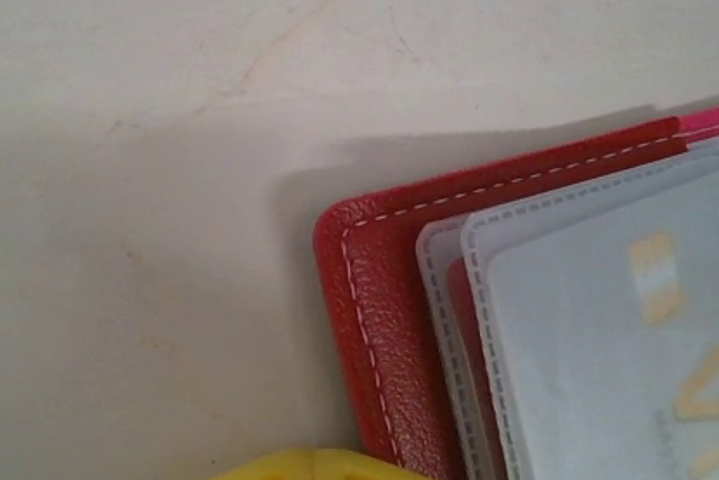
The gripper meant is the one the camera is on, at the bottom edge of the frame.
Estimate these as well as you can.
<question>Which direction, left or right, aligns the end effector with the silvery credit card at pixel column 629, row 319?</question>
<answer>right</answer>
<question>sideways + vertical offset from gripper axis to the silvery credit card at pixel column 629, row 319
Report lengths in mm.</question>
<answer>41 to the right; 22 up</answer>
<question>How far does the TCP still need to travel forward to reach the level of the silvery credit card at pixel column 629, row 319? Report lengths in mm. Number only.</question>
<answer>6</answer>
